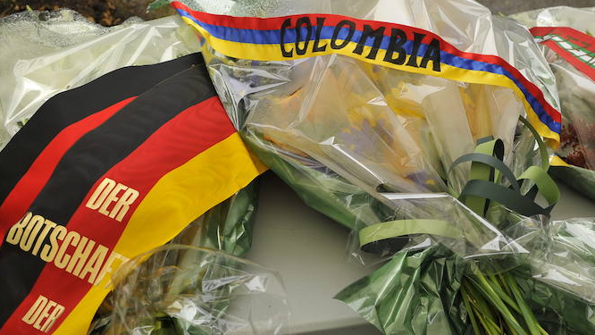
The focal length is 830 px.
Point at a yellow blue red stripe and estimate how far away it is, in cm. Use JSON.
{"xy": [367, 49], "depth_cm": 102.8}
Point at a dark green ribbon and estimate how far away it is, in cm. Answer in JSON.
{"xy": [481, 191], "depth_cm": 96.6}
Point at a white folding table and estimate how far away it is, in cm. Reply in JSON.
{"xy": [335, 270], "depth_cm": 103.2}
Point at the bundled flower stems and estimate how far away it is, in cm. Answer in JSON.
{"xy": [507, 330], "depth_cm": 97.8}
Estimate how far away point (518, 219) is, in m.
0.985
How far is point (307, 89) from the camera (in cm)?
103.2
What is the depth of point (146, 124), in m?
0.978
